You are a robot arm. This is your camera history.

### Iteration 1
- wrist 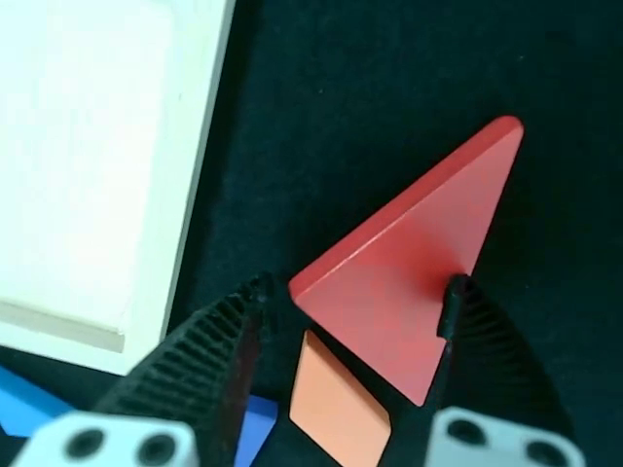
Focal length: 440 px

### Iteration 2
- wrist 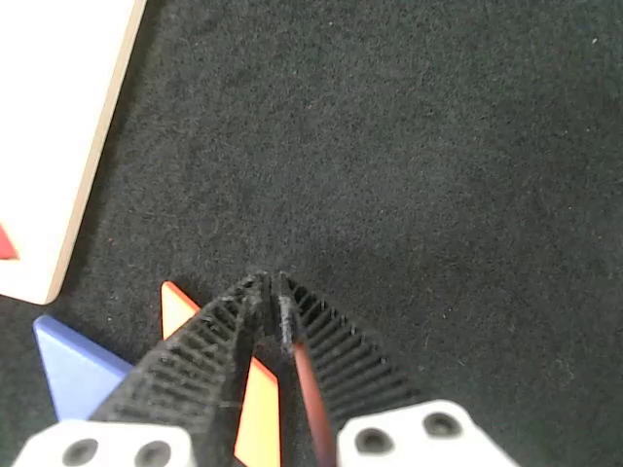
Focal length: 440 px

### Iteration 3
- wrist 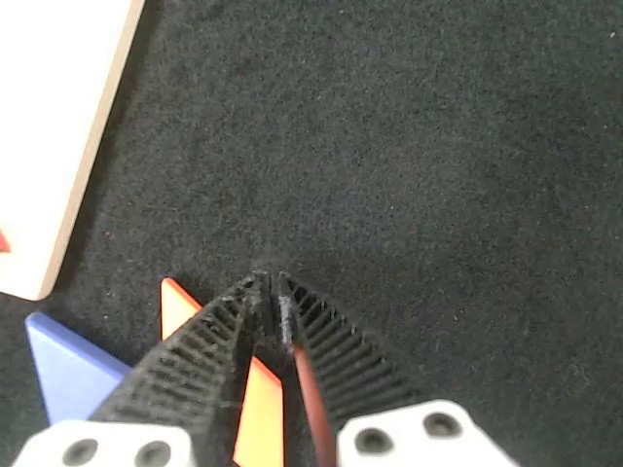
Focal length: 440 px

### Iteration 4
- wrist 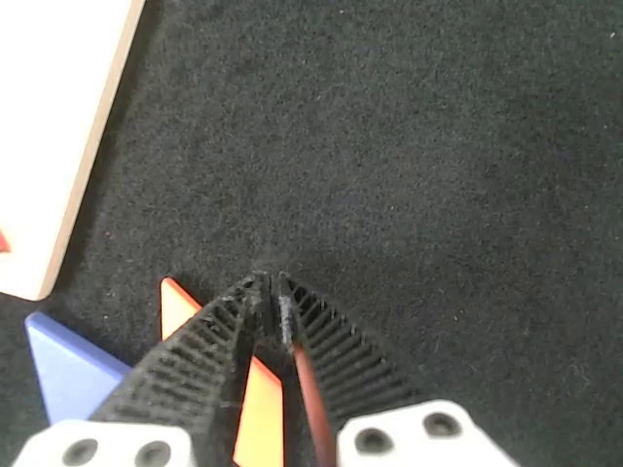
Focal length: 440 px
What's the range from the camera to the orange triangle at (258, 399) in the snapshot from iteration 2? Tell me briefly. About 141 millimeters from the camera.
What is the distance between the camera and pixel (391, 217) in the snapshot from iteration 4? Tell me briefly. Depth: 143 millimeters.
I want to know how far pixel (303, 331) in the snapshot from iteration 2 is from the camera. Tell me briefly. Somewhere near 104 millimeters.
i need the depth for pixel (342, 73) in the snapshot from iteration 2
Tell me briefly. It's 146 millimeters away.
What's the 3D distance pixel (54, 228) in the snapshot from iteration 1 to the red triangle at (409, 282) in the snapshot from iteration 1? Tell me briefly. About 95 millimeters, straight-line.
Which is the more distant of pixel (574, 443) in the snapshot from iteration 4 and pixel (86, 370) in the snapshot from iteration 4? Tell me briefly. Pixel (574, 443) in the snapshot from iteration 4, by depth.
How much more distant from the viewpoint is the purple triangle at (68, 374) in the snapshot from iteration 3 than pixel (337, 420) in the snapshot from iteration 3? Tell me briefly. Something like 45 millimeters.
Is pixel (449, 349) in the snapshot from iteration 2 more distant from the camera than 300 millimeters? No
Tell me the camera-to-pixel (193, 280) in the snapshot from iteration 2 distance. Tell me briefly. It's roughly 145 millimeters from the lens.
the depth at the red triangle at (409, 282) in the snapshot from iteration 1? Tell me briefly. That's 116 millimeters.
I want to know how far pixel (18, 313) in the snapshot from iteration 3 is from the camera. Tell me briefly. 135 millimeters or so.
